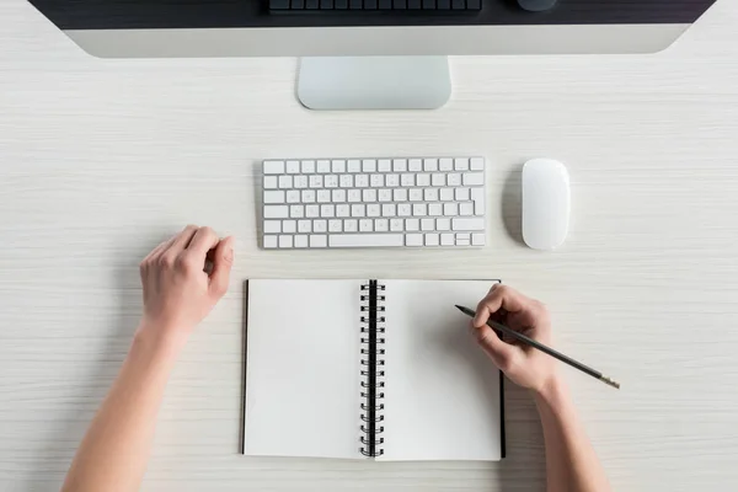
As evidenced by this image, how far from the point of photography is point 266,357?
2.56 feet

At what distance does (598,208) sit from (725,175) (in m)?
0.17

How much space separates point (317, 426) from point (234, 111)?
1.41ft

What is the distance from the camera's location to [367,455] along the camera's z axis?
761mm

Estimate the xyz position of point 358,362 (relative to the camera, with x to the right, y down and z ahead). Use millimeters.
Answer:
(-13, 148, 777)

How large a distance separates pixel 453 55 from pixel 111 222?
506 millimetres

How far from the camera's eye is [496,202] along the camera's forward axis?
2.66 feet

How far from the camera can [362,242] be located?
796 millimetres

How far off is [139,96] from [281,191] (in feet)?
0.79

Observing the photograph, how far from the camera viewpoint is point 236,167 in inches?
32.4

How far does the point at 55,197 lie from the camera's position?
0.82 m

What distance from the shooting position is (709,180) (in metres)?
0.80

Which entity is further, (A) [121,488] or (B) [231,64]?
(B) [231,64]

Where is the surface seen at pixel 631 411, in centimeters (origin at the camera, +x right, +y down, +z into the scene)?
(33, 21, 77)

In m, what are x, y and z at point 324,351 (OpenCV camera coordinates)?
(-0.06, 0.13, 0.78)

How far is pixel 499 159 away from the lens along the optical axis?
2.67 feet

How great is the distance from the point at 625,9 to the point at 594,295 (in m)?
0.34

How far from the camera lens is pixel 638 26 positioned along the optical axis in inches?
27.4

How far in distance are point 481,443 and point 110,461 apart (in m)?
0.44
